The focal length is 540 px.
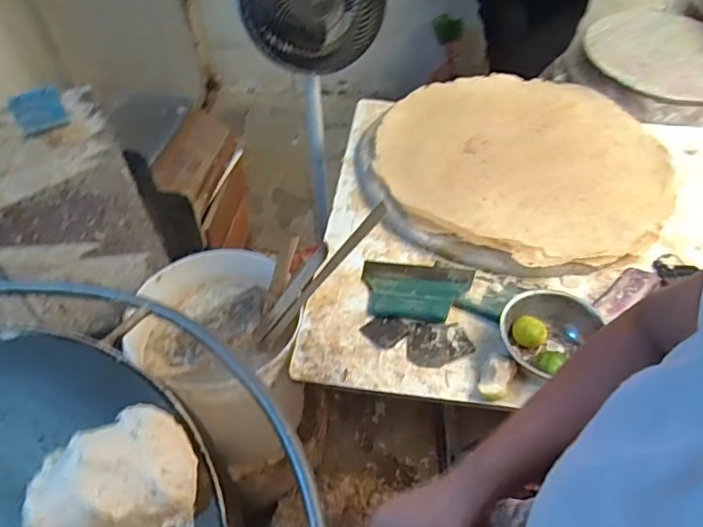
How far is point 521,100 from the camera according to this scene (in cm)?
125.3

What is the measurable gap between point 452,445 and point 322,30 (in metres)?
1.057

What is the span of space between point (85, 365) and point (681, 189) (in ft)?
3.960

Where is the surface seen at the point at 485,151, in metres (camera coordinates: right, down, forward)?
(0.289, -0.241, 1.143)

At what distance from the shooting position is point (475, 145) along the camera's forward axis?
1155 mm

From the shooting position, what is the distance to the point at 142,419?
0.542 meters

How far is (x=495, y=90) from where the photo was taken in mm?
1272

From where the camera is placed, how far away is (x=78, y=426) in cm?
57.7

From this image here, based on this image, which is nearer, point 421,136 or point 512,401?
point 512,401

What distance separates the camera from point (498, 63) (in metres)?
2.065

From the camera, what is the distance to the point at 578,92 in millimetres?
1253

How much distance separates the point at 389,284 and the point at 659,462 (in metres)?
0.693

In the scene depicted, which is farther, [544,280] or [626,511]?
[544,280]

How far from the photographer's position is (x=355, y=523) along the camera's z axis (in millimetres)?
1092

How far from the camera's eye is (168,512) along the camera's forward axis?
1.629 ft

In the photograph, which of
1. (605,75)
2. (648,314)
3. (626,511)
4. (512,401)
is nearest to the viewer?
(626,511)

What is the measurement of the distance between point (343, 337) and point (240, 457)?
363mm

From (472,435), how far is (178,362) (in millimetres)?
837

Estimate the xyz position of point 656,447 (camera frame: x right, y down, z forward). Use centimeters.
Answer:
(14.2, 8.6, 24.1)

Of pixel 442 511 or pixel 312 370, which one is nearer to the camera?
pixel 442 511

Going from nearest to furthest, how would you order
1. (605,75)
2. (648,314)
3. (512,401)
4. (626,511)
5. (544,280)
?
(626,511), (648,314), (512,401), (544,280), (605,75)

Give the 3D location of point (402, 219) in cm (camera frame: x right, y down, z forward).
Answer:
(9.7, -8.3, 100.7)

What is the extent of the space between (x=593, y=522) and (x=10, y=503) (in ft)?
1.735
